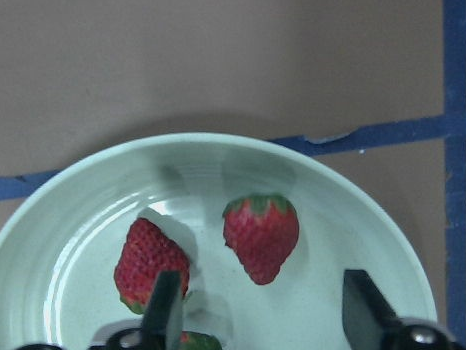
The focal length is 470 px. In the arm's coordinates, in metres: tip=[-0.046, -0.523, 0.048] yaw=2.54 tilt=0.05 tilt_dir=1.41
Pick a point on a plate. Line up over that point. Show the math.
Plate: pixel (45, 287)
Going straight down, the gripper lands at: (258, 256)
Offset right in the picture ≈ -0.092 m
Offset up in the picture ≈ -0.017 m
Picture right, in the arm's axes = (cos(yaw), sin(yaw)) = (cos(2.54), sin(2.54)) = (-0.824, 0.566)
Picture up, in the arm's axes = (-sin(yaw), cos(yaw)) = (-0.566, -0.824)
Move = offset right × picture right + offset up × picture up = -0.092 × (-0.824, 0.566) + (-0.017) × (-0.566, -0.824) = (0.085, -0.038) m
Goal = tip + move = (-0.046, -0.523) + (0.085, -0.038) = (0.039, -0.561) m
Distance to move = √(0.085² + (-0.038)²) = 0.093 m
Lined up already (within 0.02 m)? 0.093 ≥ 0.02, so no
